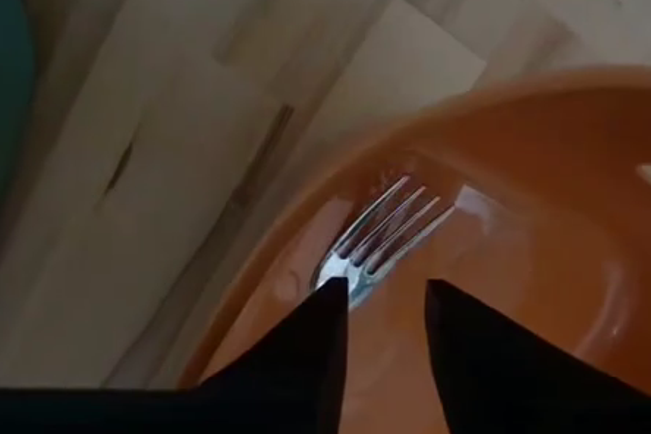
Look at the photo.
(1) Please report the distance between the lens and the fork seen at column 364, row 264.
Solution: 0.182 m
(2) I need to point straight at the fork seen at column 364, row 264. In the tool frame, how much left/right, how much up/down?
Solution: 0.006 m to the left and 0.021 m down
